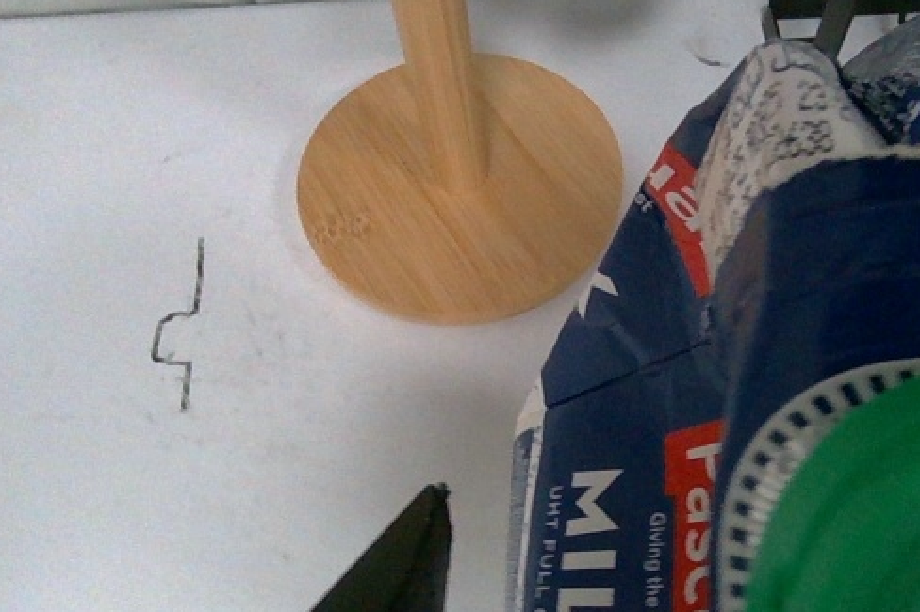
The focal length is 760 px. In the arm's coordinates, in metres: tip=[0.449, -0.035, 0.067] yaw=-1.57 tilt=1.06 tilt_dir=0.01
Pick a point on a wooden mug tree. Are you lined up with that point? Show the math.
Wooden mug tree: at (460, 181)
Where the gripper would land if lowered vertically: (602, 544)
Gap right in the image ~ -0.043 m
Gap up in the image ~ 0.160 m
Image right, in the arm's axes = (cos(yaw), sin(yaw)) = (cos(-1.57), sin(-1.57)) = (0.001, -1.000)
Image up, in the arm's axes = (-sin(yaw), cos(yaw)) = (1.000, 0.001)
Move = gap right * image right + gap up * image up = -0.043 * (0.001, -1.000) + 0.160 * (1.000, 0.001) = (0.160, 0.043) m
Goal = tip + move = (0.449, -0.035) + (0.160, 0.043) = (0.609, 0.008) m
Length of the move = sqrt(0.160**2 + 0.043**2) = 0.166 m
Lined up (within 0.02 m)? 0.166 >= 0.02, so no
